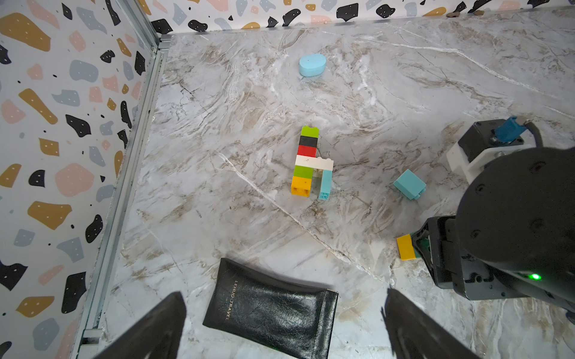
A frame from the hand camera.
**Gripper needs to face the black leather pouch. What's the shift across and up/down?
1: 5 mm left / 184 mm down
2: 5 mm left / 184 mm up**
1

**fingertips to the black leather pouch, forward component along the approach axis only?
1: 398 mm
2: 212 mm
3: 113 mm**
3

